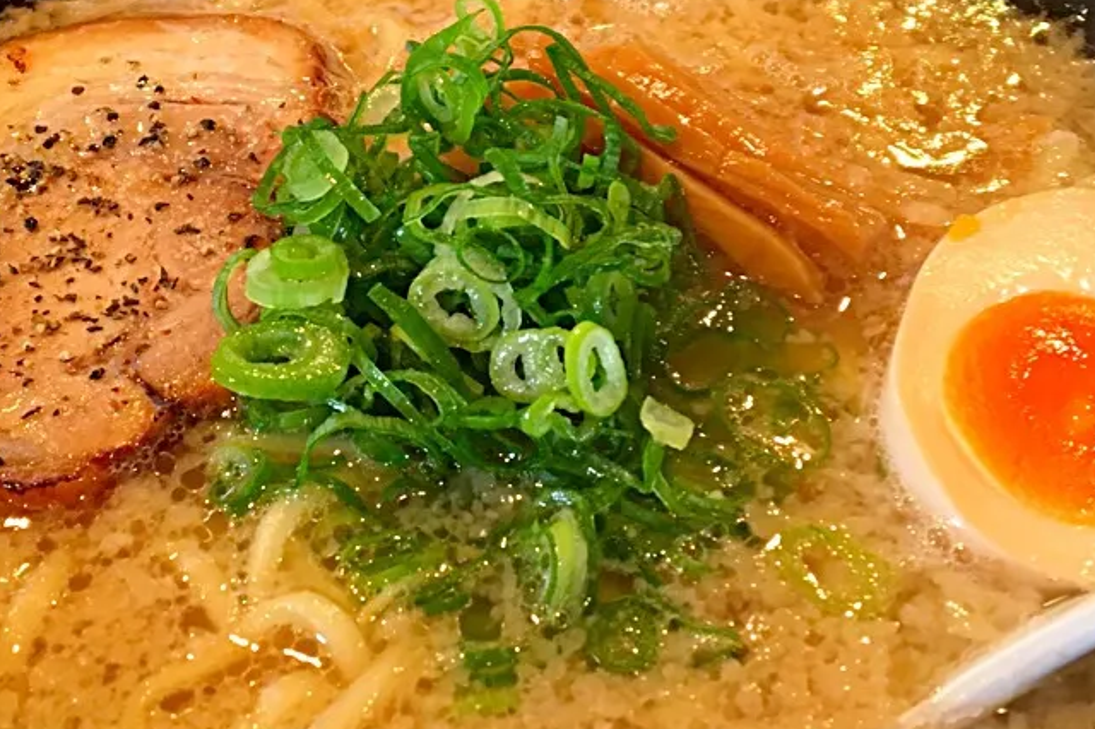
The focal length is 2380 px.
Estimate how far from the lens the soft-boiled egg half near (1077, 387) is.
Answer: 28.4 cm.
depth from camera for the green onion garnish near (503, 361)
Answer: 27.8 cm.
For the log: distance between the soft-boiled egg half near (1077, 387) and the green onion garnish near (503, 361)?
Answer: 6.9 cm.
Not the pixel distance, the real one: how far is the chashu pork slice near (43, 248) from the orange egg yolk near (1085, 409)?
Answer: 13.0 cm.
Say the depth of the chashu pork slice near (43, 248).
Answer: 30.1 cm.
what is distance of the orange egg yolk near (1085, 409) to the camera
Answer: 28.2 cm.
